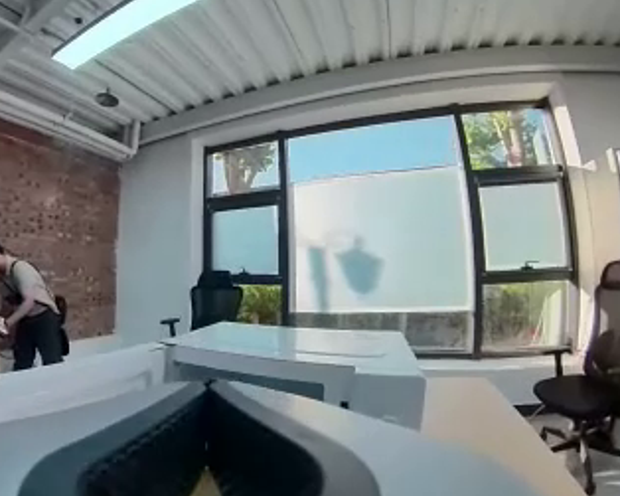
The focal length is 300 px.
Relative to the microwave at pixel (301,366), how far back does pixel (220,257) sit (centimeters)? ~264 cm
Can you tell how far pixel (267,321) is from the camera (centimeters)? ~292 cm
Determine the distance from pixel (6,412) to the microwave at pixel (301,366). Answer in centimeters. ~41 cm
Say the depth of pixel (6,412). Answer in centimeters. ~20 cm
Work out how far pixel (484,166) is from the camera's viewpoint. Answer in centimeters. ~262 cm
